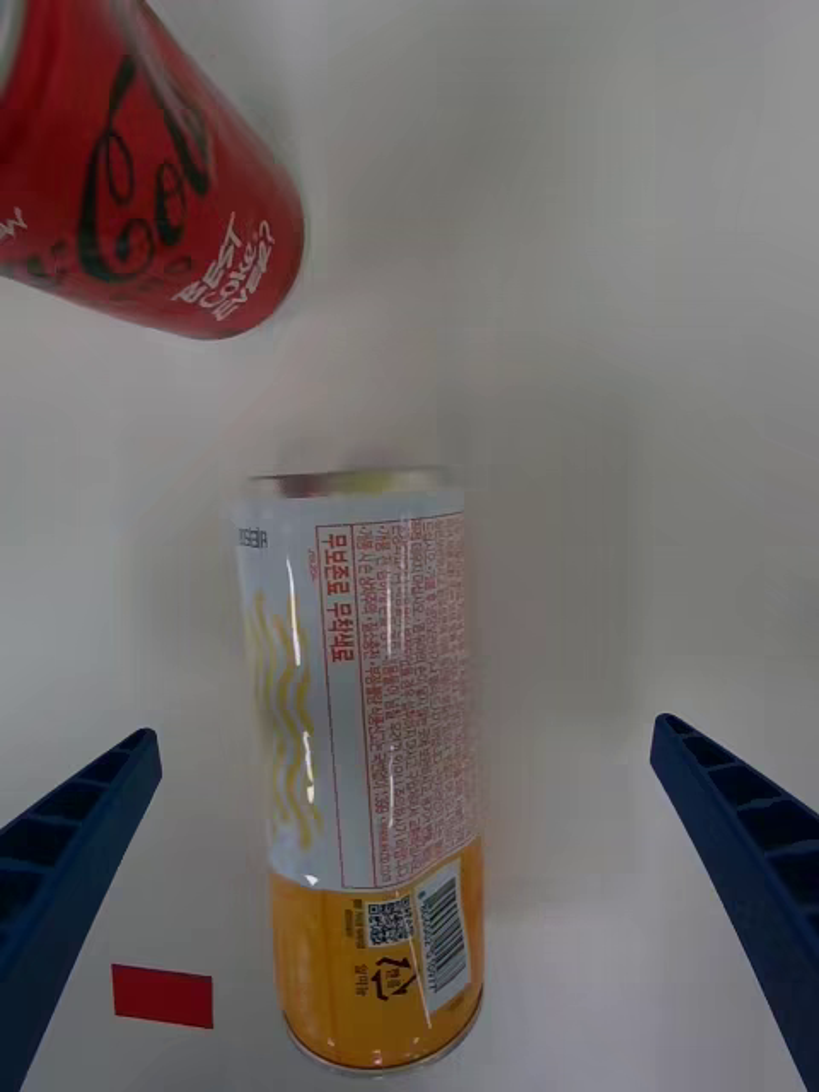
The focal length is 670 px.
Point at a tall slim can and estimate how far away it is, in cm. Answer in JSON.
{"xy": [367, 766], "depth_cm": 13.7}
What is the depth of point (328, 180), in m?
0.173
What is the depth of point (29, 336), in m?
0.193
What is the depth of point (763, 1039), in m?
0.183
